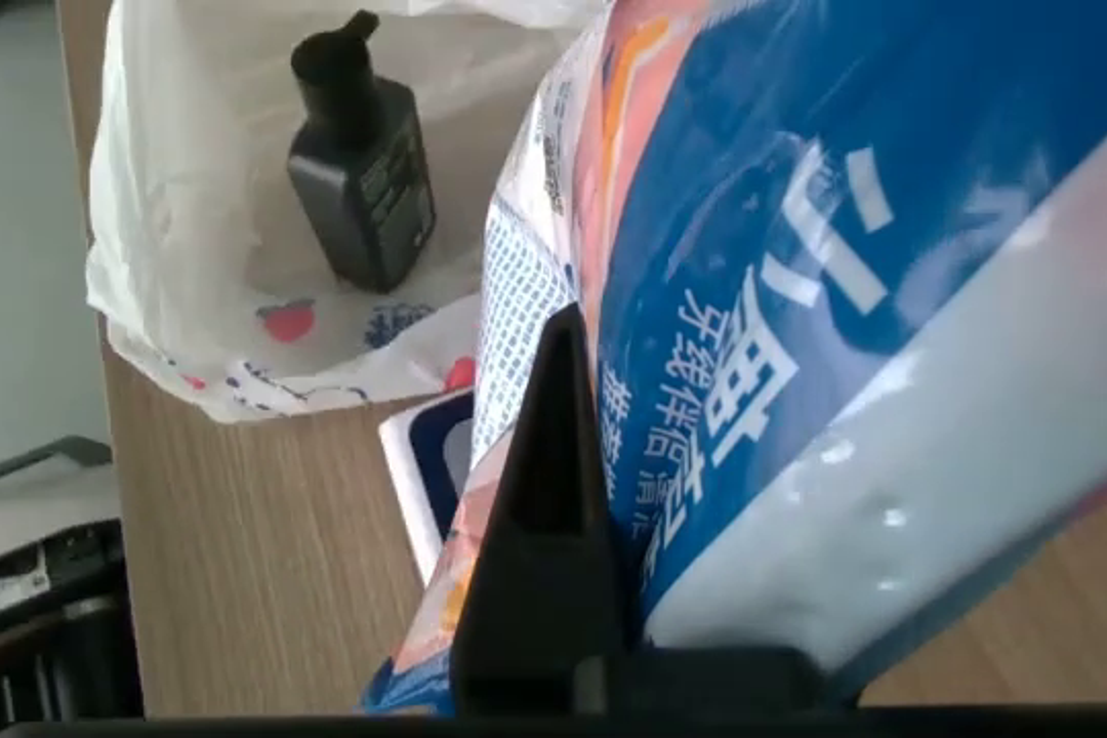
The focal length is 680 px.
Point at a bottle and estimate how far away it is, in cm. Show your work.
Location: (359, 175)
Edge pixels: (287, 167), (420, 143)
Span in pixels = sqrt((420 - 287)^2 + (167 - 143)^2) = 135 px
Actual span: about 6.2 cm
Distance = focal length * actual span / span in pixels = 680 * 6.2 / 135 = 31.2 cm
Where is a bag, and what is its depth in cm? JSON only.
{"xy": [259, 339], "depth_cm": 34.3}
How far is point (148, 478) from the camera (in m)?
0.326
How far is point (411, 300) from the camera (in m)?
0.368
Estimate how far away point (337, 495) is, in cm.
32.7
